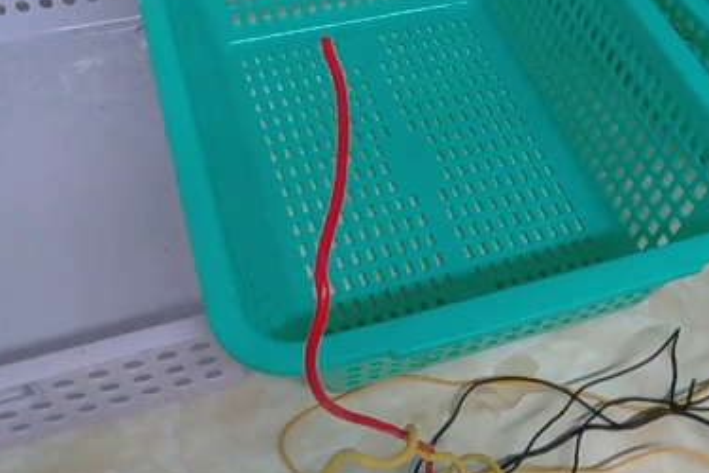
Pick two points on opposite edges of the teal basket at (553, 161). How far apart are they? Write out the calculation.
Actual size ≈ 26.0 cm
Edge pixels: (173, 151), (678, 36)
Size in pixels = √((678 - 173)² + (151 - 36)²) = 518 px
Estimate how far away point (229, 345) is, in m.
0.278
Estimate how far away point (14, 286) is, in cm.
40.3
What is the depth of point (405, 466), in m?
0.367
